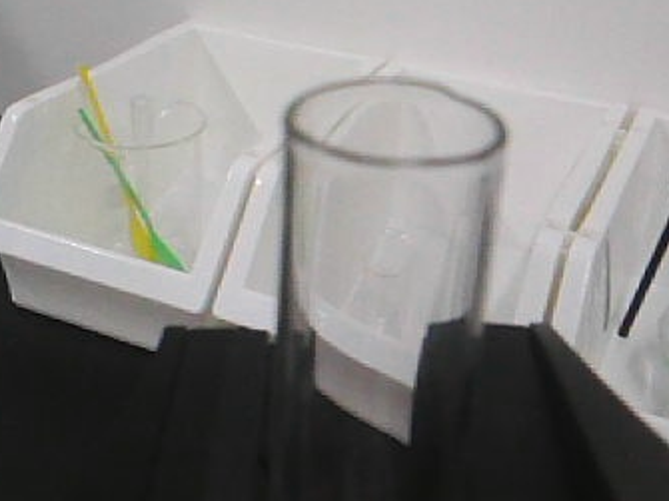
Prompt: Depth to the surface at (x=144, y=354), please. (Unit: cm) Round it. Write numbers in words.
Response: Fifty-five centimetres.

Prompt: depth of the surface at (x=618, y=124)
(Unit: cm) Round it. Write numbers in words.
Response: Fifty-seven centimetres.

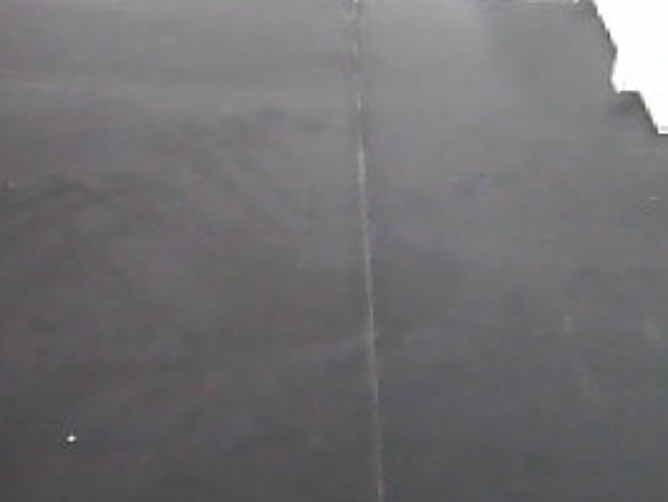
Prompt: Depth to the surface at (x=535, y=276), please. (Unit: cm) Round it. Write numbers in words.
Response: Forty-seven centimetres.

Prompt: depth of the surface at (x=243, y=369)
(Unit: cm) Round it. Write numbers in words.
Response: Forty centimetres.

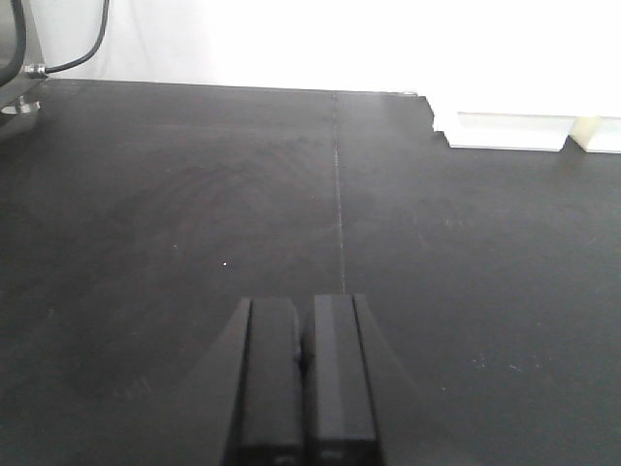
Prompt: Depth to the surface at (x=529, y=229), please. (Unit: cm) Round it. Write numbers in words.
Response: Forty-three centimetres.

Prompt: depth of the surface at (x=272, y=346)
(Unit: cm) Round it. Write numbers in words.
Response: Nine centimetres.

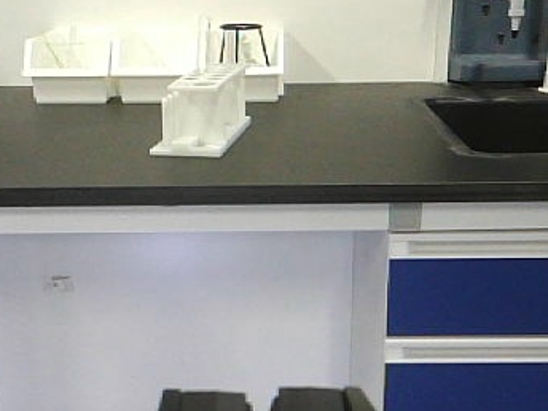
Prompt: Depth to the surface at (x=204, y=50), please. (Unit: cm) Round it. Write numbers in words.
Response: One hundred forty-four centimetres.

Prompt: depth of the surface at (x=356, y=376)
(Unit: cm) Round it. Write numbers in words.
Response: One hundred twenty-nine centimetres.

